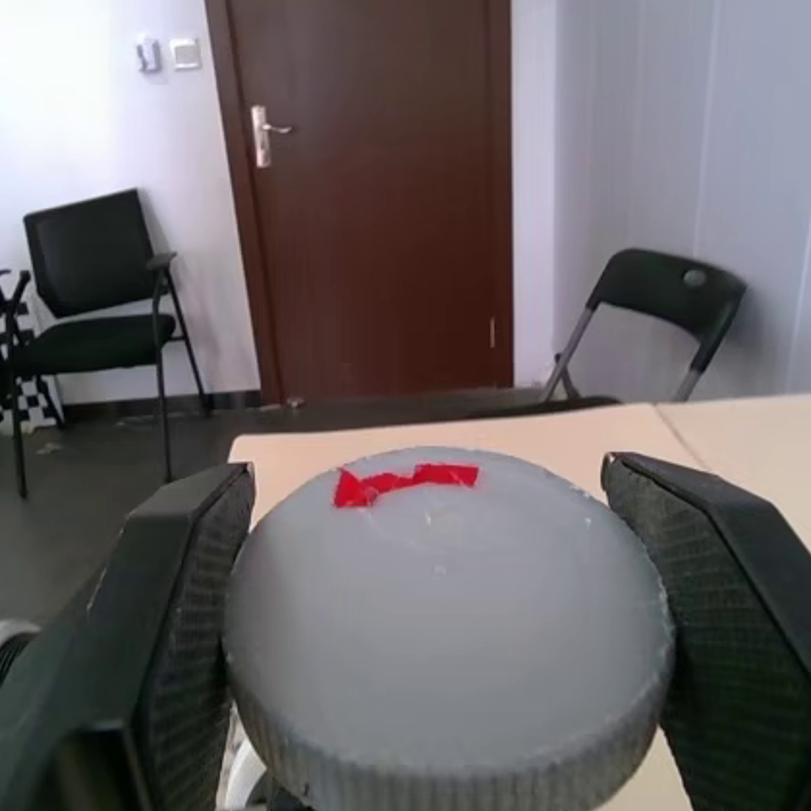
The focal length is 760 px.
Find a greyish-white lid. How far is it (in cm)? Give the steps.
Position in the image: (450, 651)
Edges: (226, 648), (672, 648)
Apparent span = 672 - 226 = 446 px
Actual span ≈ 4.6 cm
Distance from the camera = focal length · actual span / apparent span = 760 · 4.6 / 446 = 7.8 cm
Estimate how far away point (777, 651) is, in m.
0.062
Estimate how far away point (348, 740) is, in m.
0.069
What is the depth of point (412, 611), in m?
0.079
